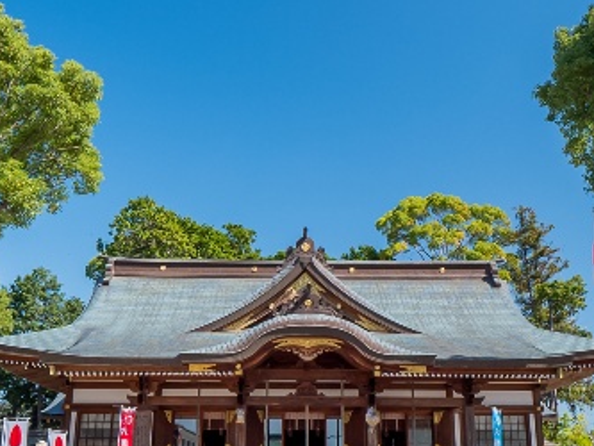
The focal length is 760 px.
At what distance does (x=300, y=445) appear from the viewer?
2112cm

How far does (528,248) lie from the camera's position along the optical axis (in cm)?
3954

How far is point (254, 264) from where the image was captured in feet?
87.7

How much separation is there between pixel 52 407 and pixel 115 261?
544 centimetres

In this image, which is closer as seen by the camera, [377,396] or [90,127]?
[90,127]

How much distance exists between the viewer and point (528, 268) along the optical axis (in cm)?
3912

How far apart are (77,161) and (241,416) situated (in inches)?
339

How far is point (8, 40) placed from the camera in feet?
42.6

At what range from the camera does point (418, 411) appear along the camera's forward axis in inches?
832

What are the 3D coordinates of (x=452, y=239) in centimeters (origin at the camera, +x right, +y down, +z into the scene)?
(795, 88, 3846)

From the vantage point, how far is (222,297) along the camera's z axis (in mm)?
25427

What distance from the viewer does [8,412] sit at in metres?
39.3

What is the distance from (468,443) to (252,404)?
578cm

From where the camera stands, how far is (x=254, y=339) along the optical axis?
724 inches

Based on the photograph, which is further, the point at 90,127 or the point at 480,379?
the point at 480,379

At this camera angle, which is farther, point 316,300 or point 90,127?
point 316,300

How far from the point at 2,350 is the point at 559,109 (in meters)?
14.6

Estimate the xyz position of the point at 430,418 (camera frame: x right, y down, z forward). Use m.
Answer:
(3.79, 5.52, 21.30)

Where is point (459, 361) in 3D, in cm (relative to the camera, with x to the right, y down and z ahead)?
(417, 355, 1931)

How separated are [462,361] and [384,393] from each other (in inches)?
105

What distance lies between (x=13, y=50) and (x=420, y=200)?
2884 centimetres
